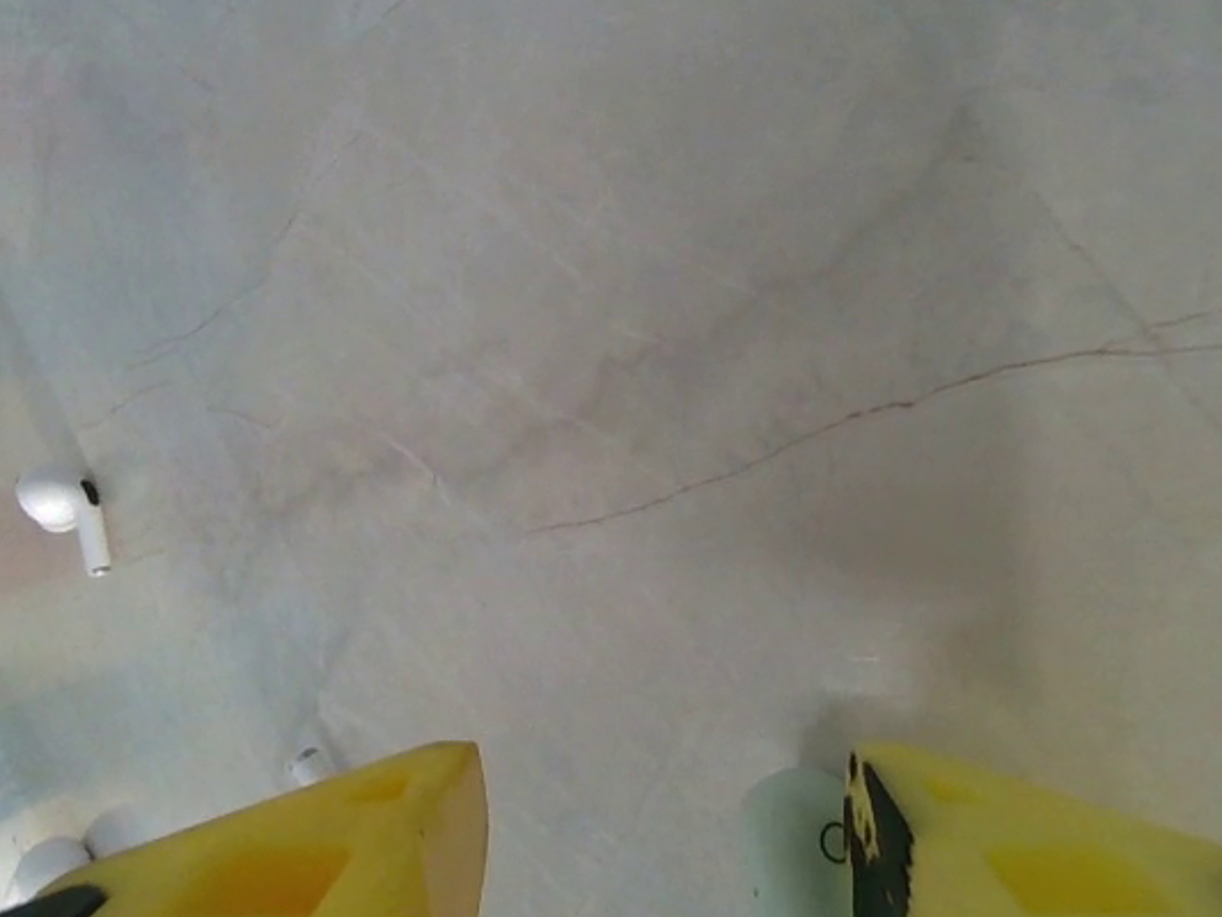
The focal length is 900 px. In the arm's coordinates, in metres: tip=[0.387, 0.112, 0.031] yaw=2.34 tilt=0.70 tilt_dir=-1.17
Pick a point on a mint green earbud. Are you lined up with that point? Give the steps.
Mint green earbud: pixel (794, 906)
Going straight down, the gripper lands at: (770, 708)
Error right in the picture ≈ 0.008 m
Error up in the picture ≈ -0.019 m
Picture right, in the arm's axes = (cos(yaw), sin(yaw)) = (cos(2.34), sin(2.34)) = (-0.696, 0.718)
Picture up, in the arm's axes = (-sin(yaw), cos(yaw)) = (-0.718, -0.696)
Move = error right · picture right + error up · picture up = 0.008 · (-0.696, 0.718) + (-0.019) · (-0.718, -0.696) = (0.008, 0.019) m
New position = tip + move = (0.387, 0.112) + (0.008, 0.019) = (0.395, 0.131) m
Length of the move = √(0.008² + 0.019²) = 0.021 m
Lined up (within 0.02 m)? 0.021 ≥ 0.02, so no
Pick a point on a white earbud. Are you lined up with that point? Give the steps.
White earbud: pixel (65, 512)
Going straight down, the gripper lands at: (770, 708)
Error right in the picture ≈ -0.212 m
Error up in the picture ≈ -0.012 m, ignoring height (the point only appears above the landing spot because of the viewpoint)
Picture right, in the arm's axes = (cos(yaw), sin(yaw)) = (cos(2.34), sin(2.34)) = (-0.696, 0.718)
Picture up, in the arm's axes = (-sin(yaw), cos(yaw)) = (-0.718, -0.696)
Move = error right · picture right + error up · picture up = -0.212 · (-0.696, 0.718) + (-0.012) · (-0.718, -0.696) = (0.156, -0.144) m
New position = tip + move = (0.387, 0.112) + (0.156, -0.144) = (0.543, -0.032) m
Length of the move = √(0.156² + (-0.144)²) = 0.212 m
Lined up (within 0.02 m)? 0.212 ≥ 0.02, so no
